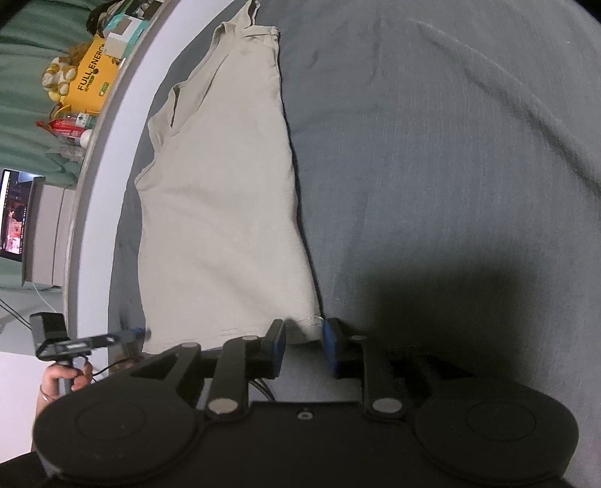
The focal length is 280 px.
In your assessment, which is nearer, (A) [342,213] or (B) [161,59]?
(A) [342,213]

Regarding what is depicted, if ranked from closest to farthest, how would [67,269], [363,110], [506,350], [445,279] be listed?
1. [506,350]
2. [445,279]
3. [363,110]
4. [67,269]

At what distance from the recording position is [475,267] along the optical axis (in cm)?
13.0

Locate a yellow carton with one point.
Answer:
[92, 75]

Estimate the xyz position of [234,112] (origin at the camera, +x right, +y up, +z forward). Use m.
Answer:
(-0.081, 0.175, 0.285)

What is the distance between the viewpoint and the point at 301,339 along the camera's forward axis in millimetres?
172

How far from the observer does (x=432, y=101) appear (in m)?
0.151

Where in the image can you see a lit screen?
(17, 214)

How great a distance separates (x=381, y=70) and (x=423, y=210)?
0.409 feet

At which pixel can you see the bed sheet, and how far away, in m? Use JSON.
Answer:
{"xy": [451, 150], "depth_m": 0.143}

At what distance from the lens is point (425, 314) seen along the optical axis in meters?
0.146

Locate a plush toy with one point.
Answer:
(56,81)

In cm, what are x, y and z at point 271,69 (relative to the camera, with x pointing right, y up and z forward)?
(-3.8, 21.7, 25.9)

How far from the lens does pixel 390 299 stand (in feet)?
0.530

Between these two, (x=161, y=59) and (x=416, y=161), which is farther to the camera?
(x=161, y=59)

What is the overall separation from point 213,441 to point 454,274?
13.7cm

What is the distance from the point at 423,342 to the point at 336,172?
131 millimetres

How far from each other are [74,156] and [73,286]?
2.486ft

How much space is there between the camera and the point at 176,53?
27.02 inches

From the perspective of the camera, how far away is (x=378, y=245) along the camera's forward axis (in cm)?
17.1

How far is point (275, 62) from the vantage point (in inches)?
10.19
